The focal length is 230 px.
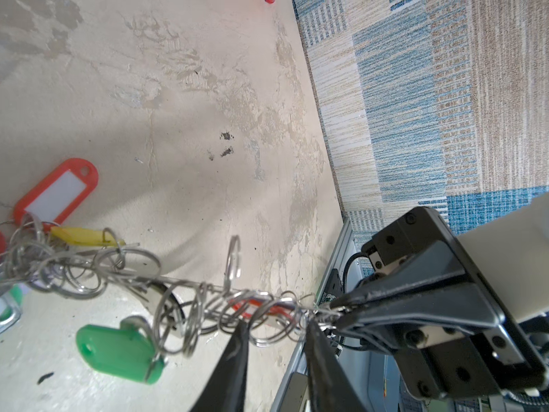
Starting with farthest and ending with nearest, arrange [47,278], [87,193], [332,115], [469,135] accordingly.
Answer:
[332,115] → [469,135] → [87,193] → [47,278]

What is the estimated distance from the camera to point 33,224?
0.433 feet

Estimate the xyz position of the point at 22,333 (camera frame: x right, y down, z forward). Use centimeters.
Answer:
(-13.4, 6.4, 12.6)

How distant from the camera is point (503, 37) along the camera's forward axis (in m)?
0.41

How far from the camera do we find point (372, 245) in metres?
0.19

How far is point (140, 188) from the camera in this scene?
7.28 inches

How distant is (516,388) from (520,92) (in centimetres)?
55.0

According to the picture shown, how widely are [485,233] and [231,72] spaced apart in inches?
11.82

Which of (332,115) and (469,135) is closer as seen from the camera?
(469,135)

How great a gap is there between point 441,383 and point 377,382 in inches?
25.45

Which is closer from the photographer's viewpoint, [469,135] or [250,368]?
[250,368]

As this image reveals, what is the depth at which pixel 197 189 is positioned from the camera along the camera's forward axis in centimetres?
23.2

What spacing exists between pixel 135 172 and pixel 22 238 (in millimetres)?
74

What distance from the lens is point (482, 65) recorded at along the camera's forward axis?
1.443ft

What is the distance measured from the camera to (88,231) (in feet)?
0.50

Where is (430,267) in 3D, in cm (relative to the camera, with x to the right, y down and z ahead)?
(8.6, 3.2, 12.8)

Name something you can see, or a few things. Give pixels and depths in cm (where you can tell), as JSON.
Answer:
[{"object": "green tag", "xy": [118, 353]}, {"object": "red tag", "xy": [57, 189], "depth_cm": 14.3}]

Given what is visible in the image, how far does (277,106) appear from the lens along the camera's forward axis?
15.41 inches
